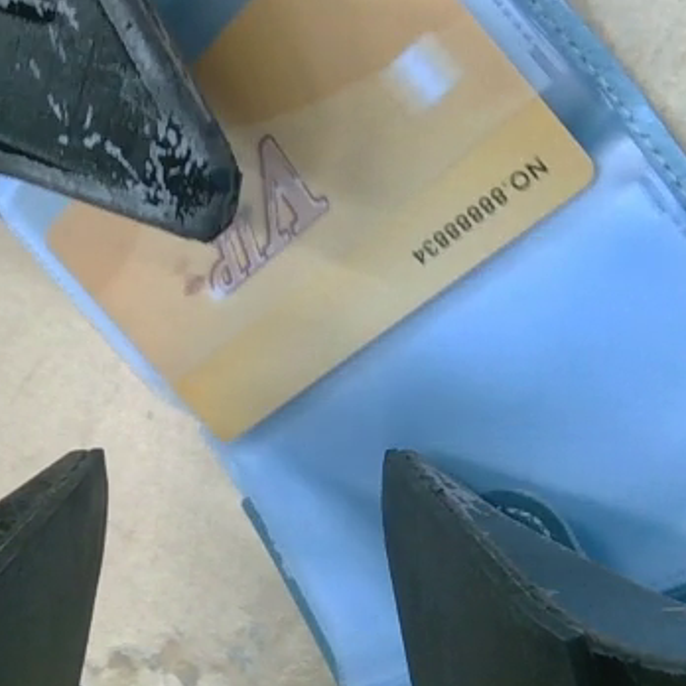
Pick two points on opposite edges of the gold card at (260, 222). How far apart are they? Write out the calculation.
Real size ≈ 8.2 cm
Edge pixels: (128, 338), (480, 30)
Apparent size = sqrt((480 - 128)^2 + (338 - 30)^2) = 468 px
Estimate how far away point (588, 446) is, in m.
0.129
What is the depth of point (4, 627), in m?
0.085
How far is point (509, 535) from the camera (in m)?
0.102
